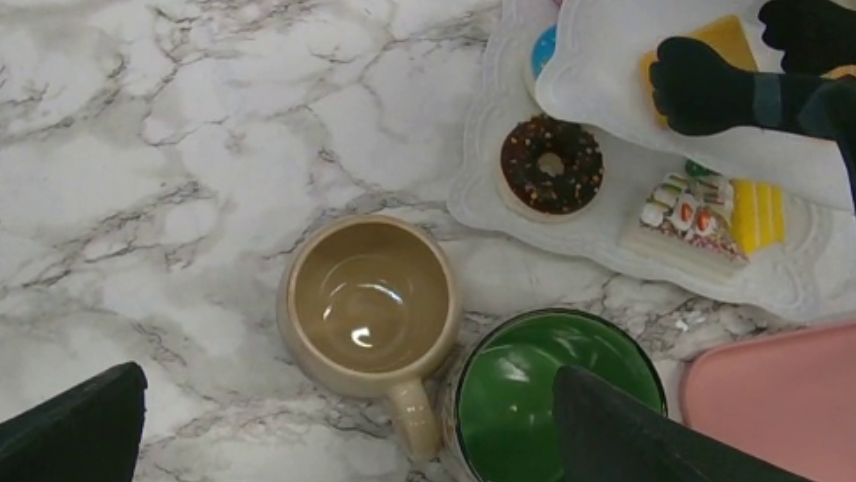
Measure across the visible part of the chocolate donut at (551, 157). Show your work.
Physical span ≈ 6.5 cm
Edges: (502, 152), (602, 181)
Span in the image = √((602 - 502)² + (181 - 152)²) = 104 px
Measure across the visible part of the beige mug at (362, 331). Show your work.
Physical span ≈ 8.9 cm
Edges: (279, 318), (452, 346)
Span in the image = √((452 - 279)² + (346 - 318)²) = 175 px
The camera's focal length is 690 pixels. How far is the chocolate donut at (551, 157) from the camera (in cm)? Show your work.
Depth = focal length · physical span / span in the image = 690 · 6.5 / 104 = 43.1 cm
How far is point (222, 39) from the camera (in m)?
0.471
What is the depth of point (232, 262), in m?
0.441
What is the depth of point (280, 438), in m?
0.422
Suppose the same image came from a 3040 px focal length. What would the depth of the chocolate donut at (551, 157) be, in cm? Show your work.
Depth = focal length · physical span / span in the image = 3040 · 6.5 / 104 = 190.0 cm
